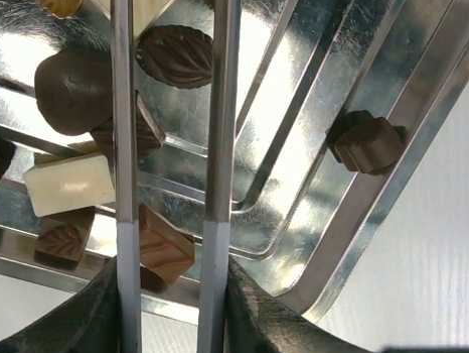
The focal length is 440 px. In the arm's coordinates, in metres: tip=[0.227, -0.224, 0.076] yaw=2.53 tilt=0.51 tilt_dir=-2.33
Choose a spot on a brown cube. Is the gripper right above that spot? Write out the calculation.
Brown cube: pixel (66, 226)
Where the gripper would land: (162, 196)
Gap right in the picture: about -0.044 m
Gap up in the picture: about -0.007 m
Picture right, in the arm's axes = (cos(yaw), sin(yaw)) = (cos(2.53), sin(2.53)) = (-0.819, 0.574)
Picture up, in the arm's axes = (-sin(yaw), cos(yaw)) = (-0.574, -0.819)
Move = gap right * picture right + gap up * picture up = -0.044 * (-0.819, 0.574) + (-0.007) * (-0.574, -0.819) = (0.040, -0.020) m
Goal = tip + move = (0.227, -0.224) + (0.040, -0.020) = (0.267, -0.244) m
Distance to move = sqrt(0.040^2 + (-0.020)^2) = 0.045 m
Lined up (within 0.02 m)? 0.045 >= 0.02, so no
